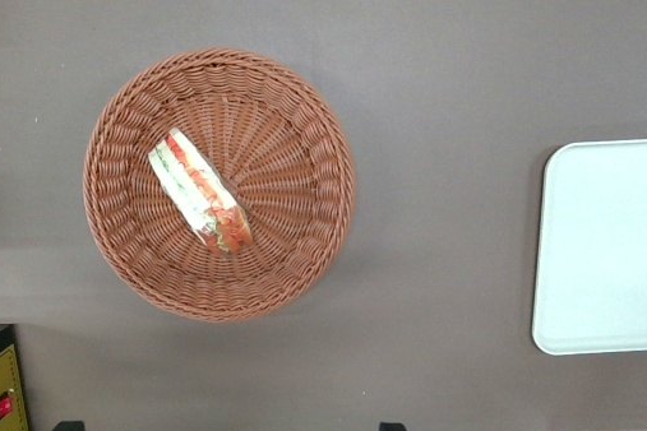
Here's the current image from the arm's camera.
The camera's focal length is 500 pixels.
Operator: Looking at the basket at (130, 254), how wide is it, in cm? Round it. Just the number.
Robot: 29
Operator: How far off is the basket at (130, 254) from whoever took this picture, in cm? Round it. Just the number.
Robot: 57
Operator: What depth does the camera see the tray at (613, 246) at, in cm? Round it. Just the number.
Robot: 61
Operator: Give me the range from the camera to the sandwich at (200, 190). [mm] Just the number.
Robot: 482
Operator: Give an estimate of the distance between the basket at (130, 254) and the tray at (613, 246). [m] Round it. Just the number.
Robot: 0.59
